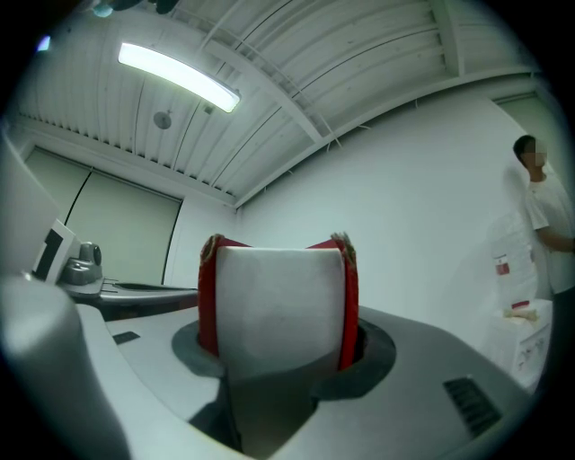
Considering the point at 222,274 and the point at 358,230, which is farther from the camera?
the point at 358,230

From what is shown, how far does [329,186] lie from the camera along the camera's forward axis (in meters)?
1.34

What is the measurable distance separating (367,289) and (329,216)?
71.7 centimetres

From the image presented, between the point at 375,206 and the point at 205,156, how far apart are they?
2176 mm

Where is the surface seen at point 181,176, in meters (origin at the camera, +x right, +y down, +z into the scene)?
(-1.724, -0.912, 1.824)

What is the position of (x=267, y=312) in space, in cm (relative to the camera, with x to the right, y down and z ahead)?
(-1.0, 4.4, 6.8)

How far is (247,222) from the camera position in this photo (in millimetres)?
2250

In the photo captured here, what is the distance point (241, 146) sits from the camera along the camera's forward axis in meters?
1.57

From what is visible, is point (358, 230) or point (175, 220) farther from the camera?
point (175, 220)

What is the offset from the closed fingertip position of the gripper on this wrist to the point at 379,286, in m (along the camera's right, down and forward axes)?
(0.658, 0.325, 0.692)

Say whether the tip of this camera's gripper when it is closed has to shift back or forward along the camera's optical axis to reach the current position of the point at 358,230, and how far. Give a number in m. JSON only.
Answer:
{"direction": "forward", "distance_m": 0.920}

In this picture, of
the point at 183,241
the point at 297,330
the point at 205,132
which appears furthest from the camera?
the point at 183,241

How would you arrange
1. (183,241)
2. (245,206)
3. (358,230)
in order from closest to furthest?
(358,230) < (183,241) < (245,206)

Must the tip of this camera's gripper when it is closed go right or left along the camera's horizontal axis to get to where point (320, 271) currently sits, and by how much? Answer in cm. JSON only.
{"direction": "right", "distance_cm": 2.6}

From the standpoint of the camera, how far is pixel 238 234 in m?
2.33

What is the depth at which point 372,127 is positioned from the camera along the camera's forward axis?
3.626 feet

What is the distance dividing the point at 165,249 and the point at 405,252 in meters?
2.79

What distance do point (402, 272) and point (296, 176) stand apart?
1570 mm

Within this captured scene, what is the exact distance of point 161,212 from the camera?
1.73 metres

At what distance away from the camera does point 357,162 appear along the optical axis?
117.6cm

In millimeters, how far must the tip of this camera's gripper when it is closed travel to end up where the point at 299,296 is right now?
43

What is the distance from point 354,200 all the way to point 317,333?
1.25 meters

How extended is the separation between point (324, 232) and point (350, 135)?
118.1cm

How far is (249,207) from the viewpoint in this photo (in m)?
2.34

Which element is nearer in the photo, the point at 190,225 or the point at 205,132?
the point at 205,132

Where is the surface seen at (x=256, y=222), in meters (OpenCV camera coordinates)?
(-0.451, -0.146, 2.064)

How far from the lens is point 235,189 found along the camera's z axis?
7.629ft
